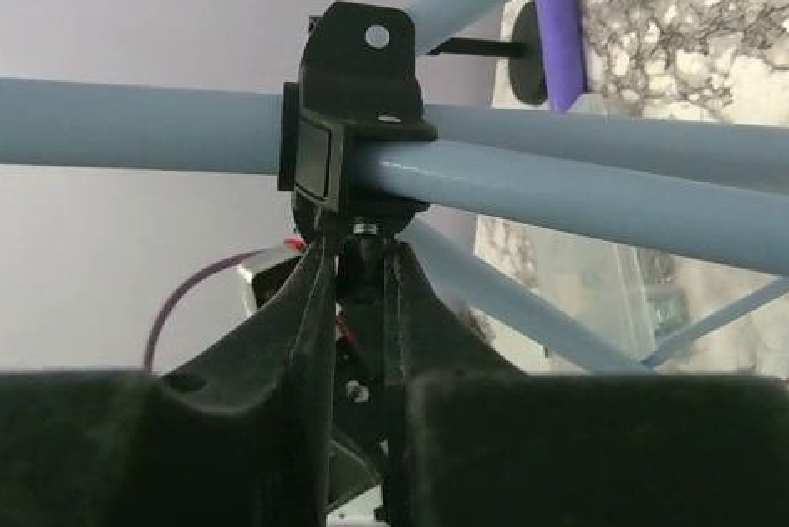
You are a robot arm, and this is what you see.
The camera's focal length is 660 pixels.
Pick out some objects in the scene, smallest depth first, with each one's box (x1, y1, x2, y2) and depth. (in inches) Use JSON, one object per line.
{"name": "clear plastic container", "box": [528, 94, 689, 373], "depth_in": 17.2}
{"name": "black round stand", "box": [508, 0, 548, 105], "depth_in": 26.7}

